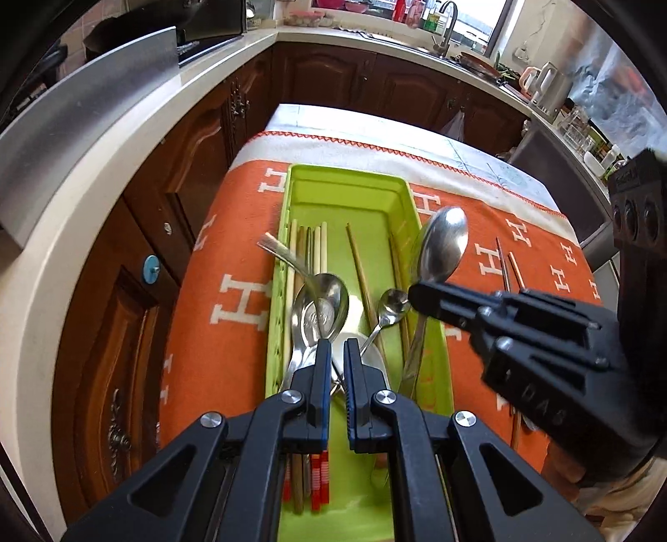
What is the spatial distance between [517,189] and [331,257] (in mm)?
443

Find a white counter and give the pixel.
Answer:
(104, 175)

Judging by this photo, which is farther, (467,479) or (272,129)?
(272,129)

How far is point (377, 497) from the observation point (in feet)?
0.458

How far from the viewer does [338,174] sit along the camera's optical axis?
0.770 feet

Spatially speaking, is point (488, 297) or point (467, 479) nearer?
point (467, 479)

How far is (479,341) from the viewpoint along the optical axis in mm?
90

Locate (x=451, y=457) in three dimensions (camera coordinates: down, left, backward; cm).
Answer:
(5.5, -3.7, -6.0)

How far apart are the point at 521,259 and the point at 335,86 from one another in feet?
2.807

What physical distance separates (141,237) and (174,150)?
0.133m

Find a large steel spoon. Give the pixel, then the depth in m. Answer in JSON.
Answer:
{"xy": [444, 246], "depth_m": 0.135}

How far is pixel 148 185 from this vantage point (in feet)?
0.754

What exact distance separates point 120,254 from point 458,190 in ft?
1.431

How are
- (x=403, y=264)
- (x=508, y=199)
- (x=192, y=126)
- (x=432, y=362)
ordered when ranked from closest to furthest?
(x=432, y=362) → (x=403, y=264) → (x=192, y=126) → (x=508, y=199)

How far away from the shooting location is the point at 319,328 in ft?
0.587

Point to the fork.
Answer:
(284, 254)

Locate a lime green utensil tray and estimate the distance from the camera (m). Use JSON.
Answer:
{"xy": [350, 188], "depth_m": 0.246}

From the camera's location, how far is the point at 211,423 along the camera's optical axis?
0.063 metres

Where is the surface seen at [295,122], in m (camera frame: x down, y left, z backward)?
(-0.260, 0.059, -0.354)

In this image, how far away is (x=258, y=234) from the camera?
0.231m

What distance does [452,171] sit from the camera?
349 mm
